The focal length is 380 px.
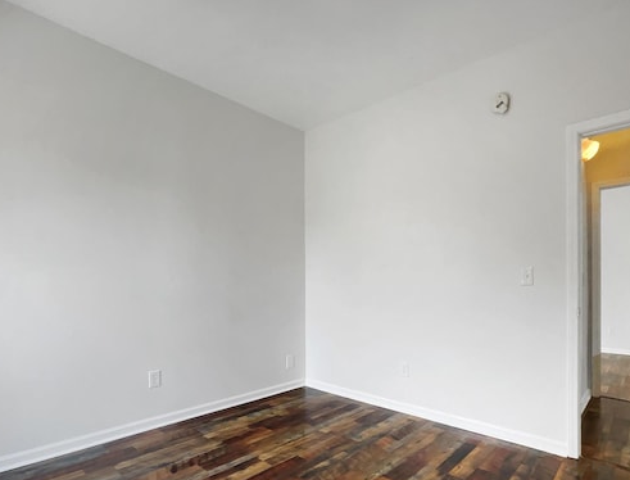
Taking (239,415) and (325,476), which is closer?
(325,476)

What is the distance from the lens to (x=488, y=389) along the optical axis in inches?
103

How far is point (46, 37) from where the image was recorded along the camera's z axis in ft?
8.76

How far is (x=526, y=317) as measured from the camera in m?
2.45

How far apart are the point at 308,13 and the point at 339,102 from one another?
3.80ft

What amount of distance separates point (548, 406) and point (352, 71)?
276 cm

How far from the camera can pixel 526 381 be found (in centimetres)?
243

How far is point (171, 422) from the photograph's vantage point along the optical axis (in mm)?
3081

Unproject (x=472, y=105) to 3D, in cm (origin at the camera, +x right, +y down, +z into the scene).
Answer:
(119, -100, 279)

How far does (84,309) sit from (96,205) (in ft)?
2.33

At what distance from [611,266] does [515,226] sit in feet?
13.1

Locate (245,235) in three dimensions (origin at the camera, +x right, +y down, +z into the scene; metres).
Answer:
(-0.62, -0.04, 3.63)

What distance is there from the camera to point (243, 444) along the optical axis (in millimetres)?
2662

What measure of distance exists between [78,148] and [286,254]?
191 cm

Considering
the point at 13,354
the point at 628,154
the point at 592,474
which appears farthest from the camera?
the point at 628,154

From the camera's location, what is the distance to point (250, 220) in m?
3.67

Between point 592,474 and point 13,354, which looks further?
point 13,354

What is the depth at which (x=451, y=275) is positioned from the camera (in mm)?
2865

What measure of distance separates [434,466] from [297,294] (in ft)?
7.07

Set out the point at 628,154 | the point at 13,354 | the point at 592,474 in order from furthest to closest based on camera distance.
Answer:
the point at 628,154 > the point at 13,354 > the point at 592,474

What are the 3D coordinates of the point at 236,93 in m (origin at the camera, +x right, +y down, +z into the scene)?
(-0.66, -1.27, 3.45)

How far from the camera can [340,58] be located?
2.84m

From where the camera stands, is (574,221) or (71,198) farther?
(71,198)
